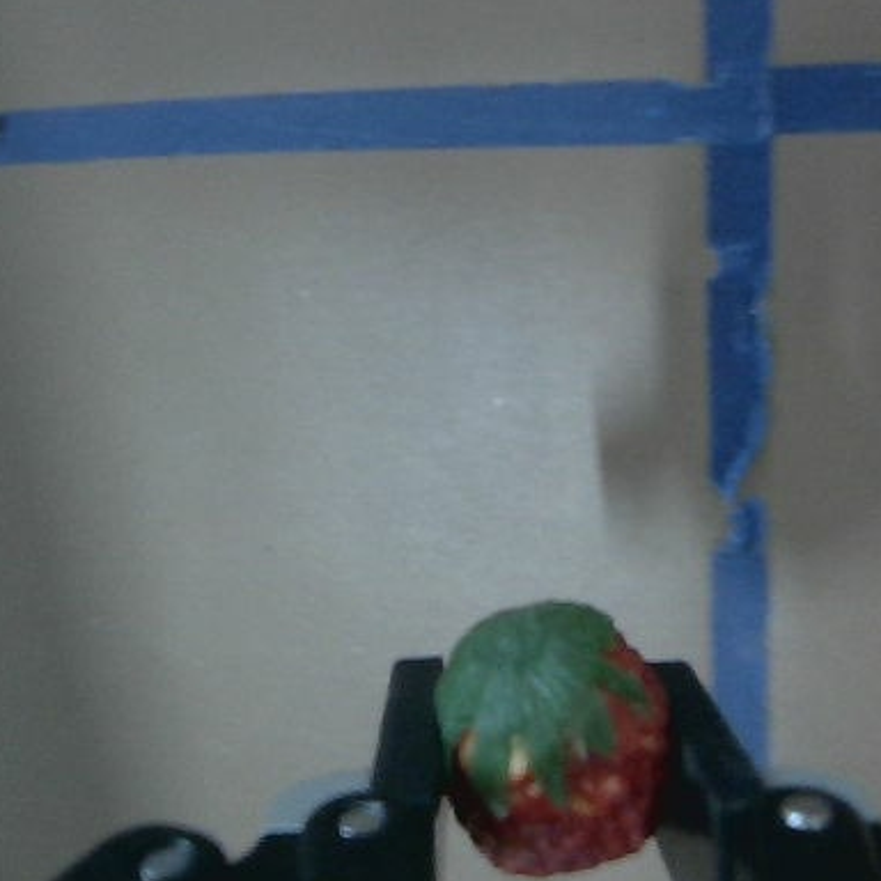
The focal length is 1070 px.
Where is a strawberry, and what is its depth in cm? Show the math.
Pixel: (556, 716)
Edge pixels: (445, 753), (665, 721)
Apparent size = √((665 − 445)² + (753 − 721)²) = 222 px
Actual size ≈ 2.7 cm
Distance = focal length × actual size ÷ apparent size = 1070 × 2.7 ÷ 222 = 13.0 cm
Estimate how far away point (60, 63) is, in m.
0.196
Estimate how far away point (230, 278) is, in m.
0.197
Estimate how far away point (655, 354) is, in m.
0.174
